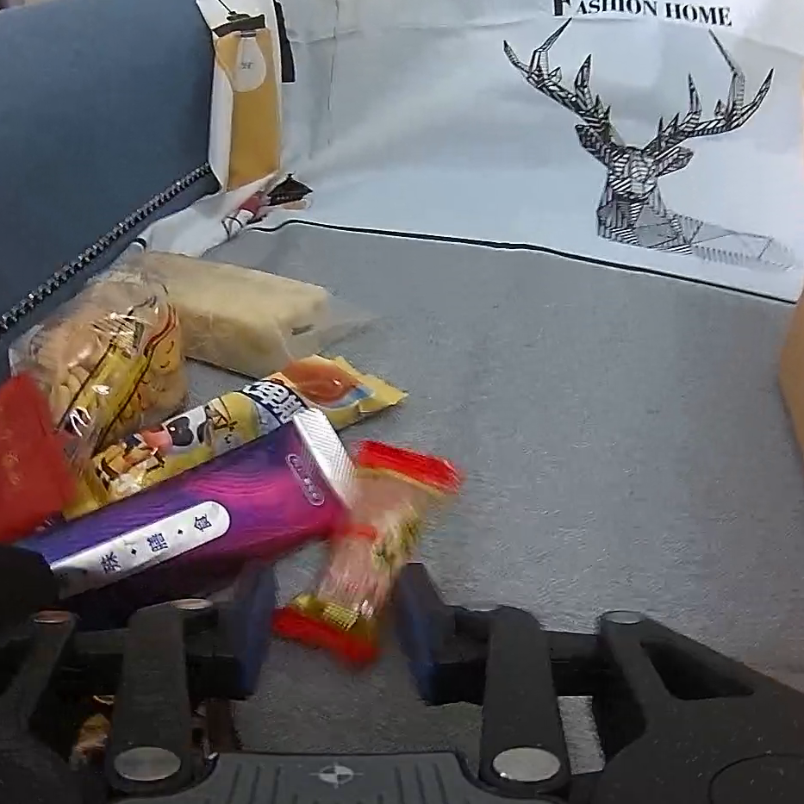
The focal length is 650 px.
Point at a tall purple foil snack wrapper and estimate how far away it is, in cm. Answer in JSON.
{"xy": [274, 495], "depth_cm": 17.6}
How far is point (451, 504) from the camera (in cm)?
19.5
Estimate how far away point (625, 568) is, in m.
0.169
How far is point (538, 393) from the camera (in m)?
0.231
